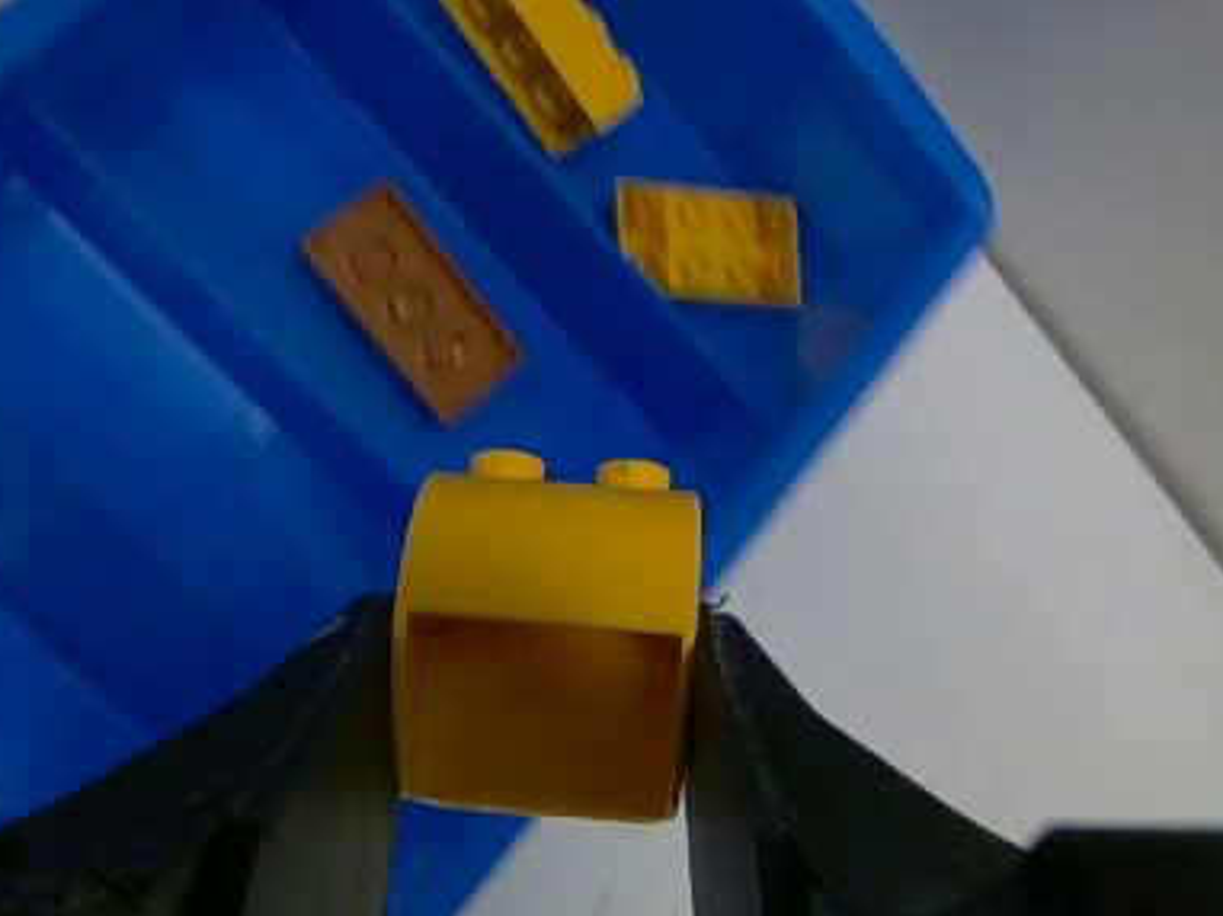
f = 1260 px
What's the distance to the small orange block @ (709, 245) from the camera position (mm)?
386 mm
What's the distance to the yellow block @ (545, 610) from the camera position (mm)?
132 mm
Tell me how wide the yellow block @ (545, 610) is. [mm]
32 mm
